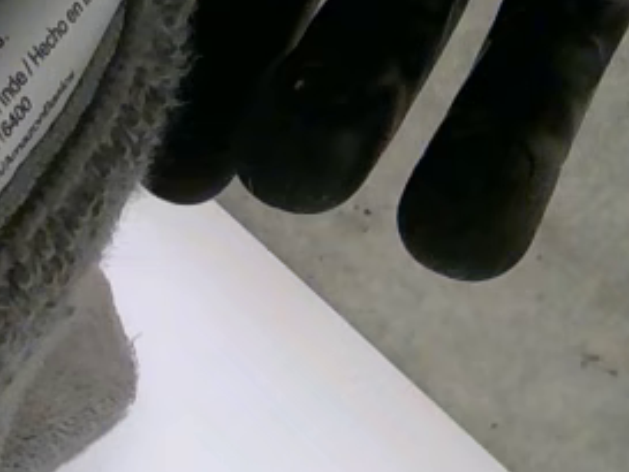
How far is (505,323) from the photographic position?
2.377 ft

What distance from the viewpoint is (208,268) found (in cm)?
62.3

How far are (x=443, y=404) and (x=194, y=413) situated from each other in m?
0.350

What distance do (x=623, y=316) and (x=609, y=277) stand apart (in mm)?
31

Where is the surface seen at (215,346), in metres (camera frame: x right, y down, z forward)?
(-0.058, 0.064, 0.519)

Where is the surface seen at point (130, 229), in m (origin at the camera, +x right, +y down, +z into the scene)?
(-0.119, -0.004, 0.578)

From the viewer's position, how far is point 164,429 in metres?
0.397

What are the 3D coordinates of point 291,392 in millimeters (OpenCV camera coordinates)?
(-15, 93, 540)

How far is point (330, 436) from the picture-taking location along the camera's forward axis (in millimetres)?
524

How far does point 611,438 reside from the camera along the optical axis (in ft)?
2.339

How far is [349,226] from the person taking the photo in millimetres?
748

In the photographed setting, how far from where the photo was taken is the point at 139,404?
0.400m

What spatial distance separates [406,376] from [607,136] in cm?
23.5

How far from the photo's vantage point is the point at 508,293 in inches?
28.42

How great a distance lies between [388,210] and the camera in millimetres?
739
